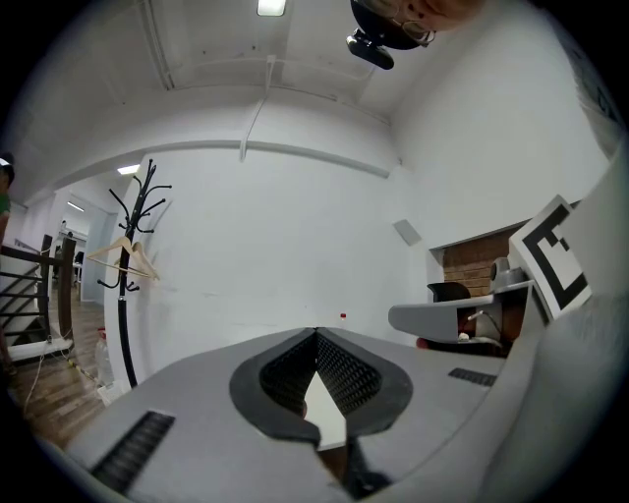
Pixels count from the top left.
depth reading for the point at x=383, y=126:
56.4 in
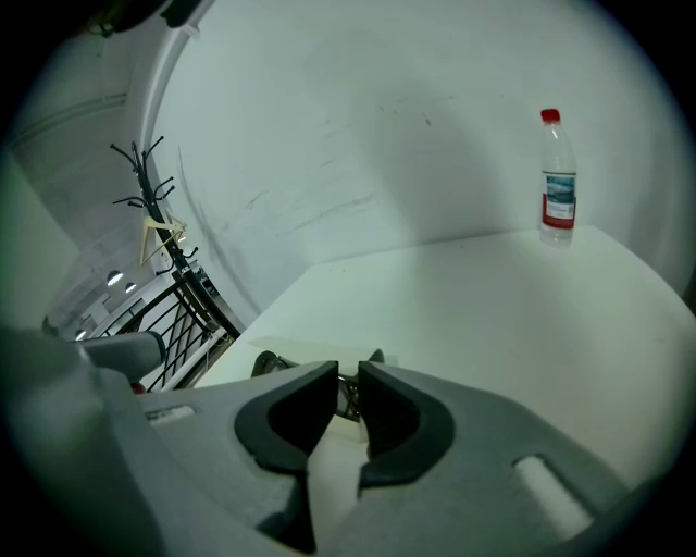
depth reading for the point at x=392, y=326:
8.5 in
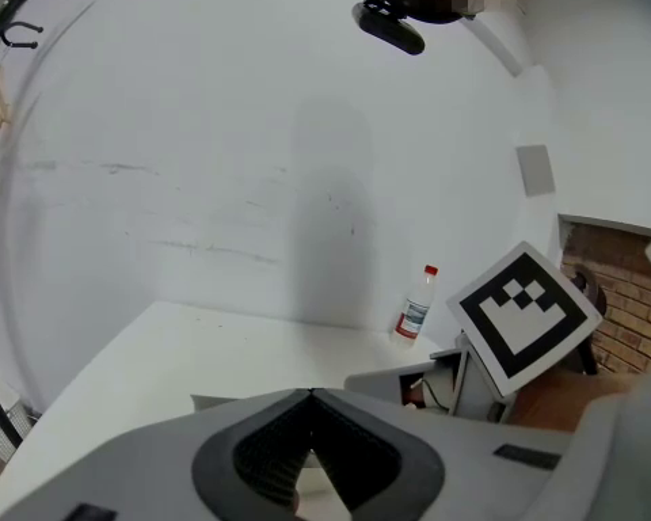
depth reading for the point at x=125, y=282:
14.3 in
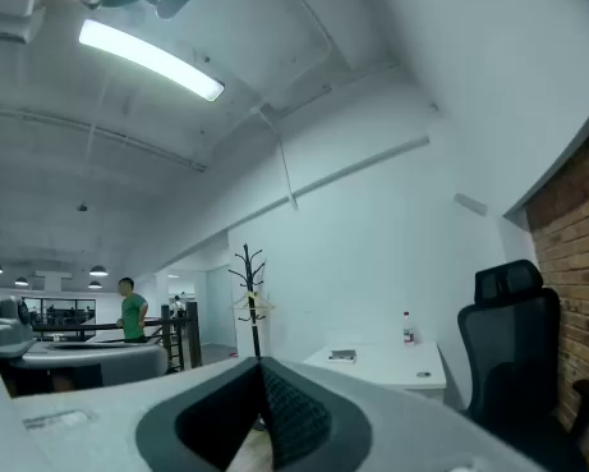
depth reading for the point at x=330, y=120:
72.7 in
